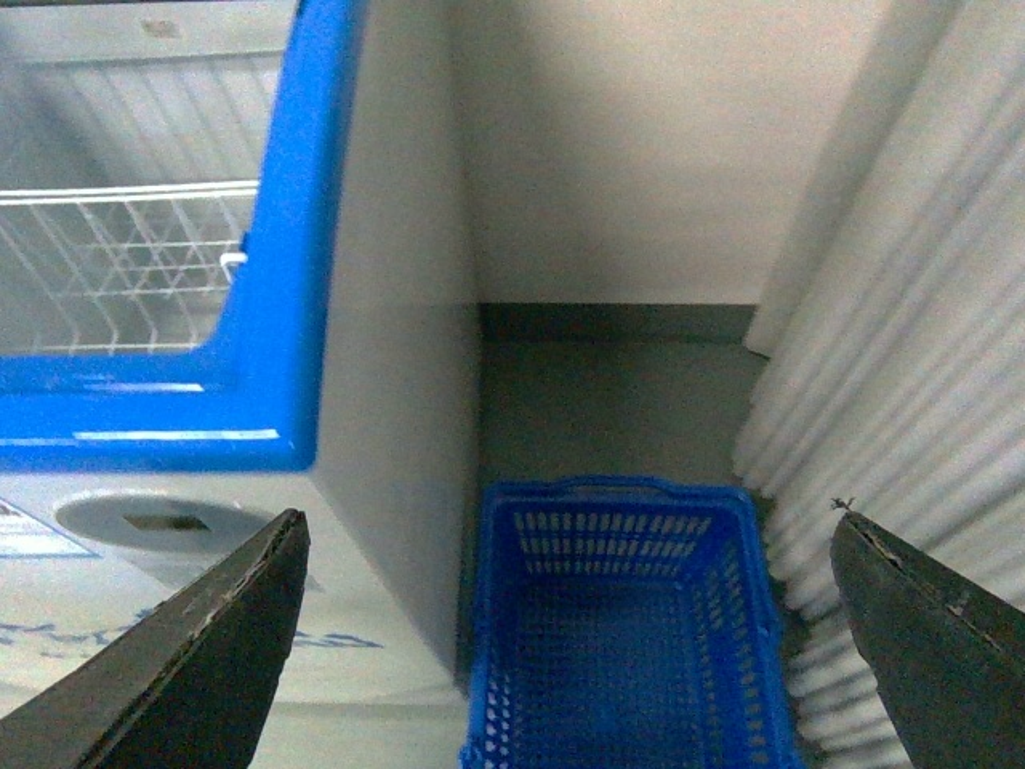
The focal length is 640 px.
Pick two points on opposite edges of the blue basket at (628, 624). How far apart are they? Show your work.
Physical span ≈ 30.2 cm
Edge pixels: (474, 622), (777, 622)
Apparent span = 777 − 474 = 303 px
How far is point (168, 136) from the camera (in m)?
0.67
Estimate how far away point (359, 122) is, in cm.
32.5
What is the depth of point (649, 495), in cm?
71.3
